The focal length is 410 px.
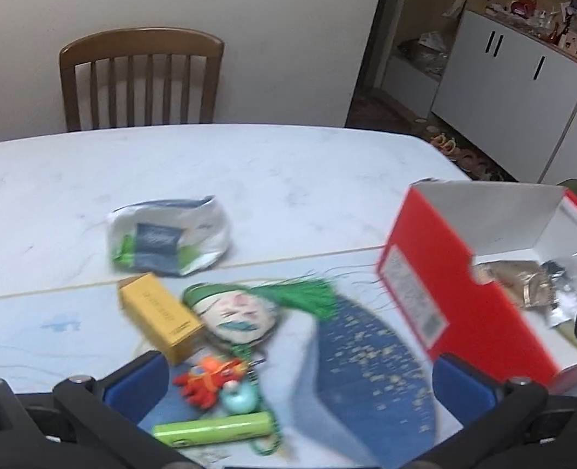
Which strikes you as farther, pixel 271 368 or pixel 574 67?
pixel 574 67

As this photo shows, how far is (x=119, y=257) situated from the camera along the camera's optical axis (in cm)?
34.3

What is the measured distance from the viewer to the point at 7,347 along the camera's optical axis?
26.8 cm

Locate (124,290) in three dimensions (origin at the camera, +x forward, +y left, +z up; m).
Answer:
(0.300, 0.129, -0.043)

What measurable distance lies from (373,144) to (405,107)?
8.145ft

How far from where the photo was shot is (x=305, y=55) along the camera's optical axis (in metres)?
1.27

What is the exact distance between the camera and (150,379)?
117 millimetres

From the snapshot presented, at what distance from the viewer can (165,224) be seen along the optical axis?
1.140ft

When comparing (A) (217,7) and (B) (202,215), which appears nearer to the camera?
(B) (202,215)

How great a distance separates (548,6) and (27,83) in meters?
2.74

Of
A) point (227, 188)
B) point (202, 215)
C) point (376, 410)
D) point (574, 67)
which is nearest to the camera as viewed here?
point (376, 410)

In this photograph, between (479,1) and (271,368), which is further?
(479,1)

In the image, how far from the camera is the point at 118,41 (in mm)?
920

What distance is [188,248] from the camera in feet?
1.17

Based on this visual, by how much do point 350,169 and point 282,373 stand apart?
34.8 centimetres

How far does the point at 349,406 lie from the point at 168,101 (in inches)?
40.95

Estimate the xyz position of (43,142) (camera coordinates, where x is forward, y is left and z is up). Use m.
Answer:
(0.502, 0.353, 0.137)

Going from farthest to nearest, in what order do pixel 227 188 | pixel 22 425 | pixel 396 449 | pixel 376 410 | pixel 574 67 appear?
pixel 574 67 > pixel 227 188 > pixel 376 410 > pixel 396 449 > pixel 22 425

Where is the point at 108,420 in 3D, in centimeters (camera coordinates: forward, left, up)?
(7.4, 3.9, -3.9)

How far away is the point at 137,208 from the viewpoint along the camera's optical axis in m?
0.33

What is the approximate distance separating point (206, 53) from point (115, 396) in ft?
3.53

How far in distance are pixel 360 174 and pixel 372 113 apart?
8.019 feet

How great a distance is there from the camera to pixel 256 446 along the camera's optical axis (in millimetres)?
253
